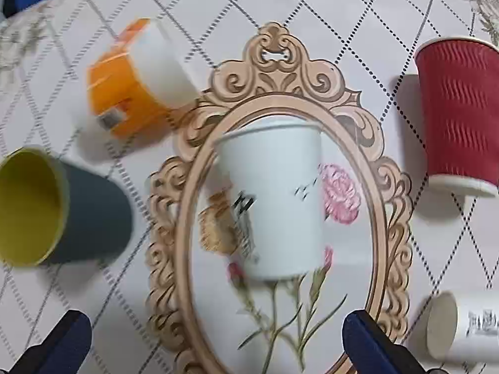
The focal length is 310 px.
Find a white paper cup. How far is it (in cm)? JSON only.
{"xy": [270, 159], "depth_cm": 16.6}
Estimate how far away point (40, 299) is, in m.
0.260
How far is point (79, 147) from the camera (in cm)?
25.8
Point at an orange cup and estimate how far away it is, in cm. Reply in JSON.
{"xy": [140, 80], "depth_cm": 17.9}
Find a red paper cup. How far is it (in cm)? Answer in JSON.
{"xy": [466, 128], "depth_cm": 14.9}
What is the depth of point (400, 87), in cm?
21.4
